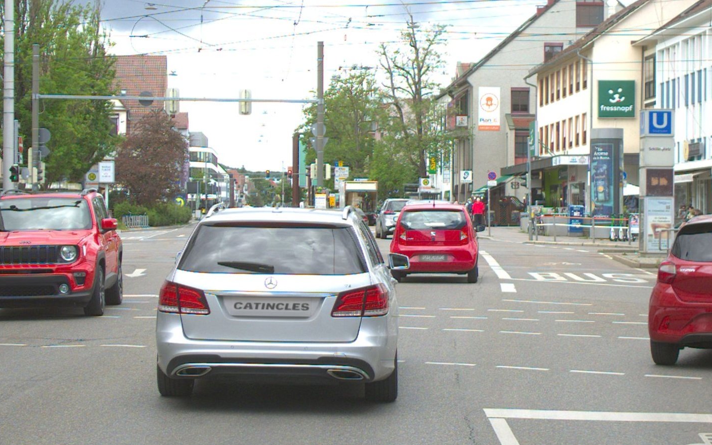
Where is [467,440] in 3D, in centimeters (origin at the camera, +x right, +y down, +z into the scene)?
(74, 143, 1142)

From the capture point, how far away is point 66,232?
22682 mm

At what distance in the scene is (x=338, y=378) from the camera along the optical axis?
466 inches

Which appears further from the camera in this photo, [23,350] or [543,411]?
[23,350]

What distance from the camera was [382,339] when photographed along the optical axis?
12.0m

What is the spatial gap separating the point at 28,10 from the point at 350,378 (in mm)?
62213

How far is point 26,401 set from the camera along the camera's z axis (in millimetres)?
12954

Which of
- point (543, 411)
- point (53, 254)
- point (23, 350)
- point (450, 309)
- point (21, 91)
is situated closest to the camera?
point (543, 411)

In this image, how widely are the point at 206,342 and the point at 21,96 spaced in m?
65.4

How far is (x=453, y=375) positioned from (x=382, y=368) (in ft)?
12.1

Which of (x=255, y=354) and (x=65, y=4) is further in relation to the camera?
(x=65, y=4)

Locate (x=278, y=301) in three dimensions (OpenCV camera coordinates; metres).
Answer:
(-0.53, 0.54, 11.84)

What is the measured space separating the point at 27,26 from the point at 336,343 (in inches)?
2442

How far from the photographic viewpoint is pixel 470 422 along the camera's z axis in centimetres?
1238

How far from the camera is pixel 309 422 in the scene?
39.7 feet

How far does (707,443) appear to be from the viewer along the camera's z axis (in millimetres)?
11580

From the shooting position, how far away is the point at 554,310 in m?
24.7

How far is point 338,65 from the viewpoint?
68.9 metres

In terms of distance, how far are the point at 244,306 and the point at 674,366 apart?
5779 mm

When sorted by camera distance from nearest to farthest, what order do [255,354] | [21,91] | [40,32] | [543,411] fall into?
[255,354] → [543,411] → [21,91] → [40,32]

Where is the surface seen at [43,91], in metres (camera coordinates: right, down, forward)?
(-13.43, -5.59, 73.86)

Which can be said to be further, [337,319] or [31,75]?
[31,75]

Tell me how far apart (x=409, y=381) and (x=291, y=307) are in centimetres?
318
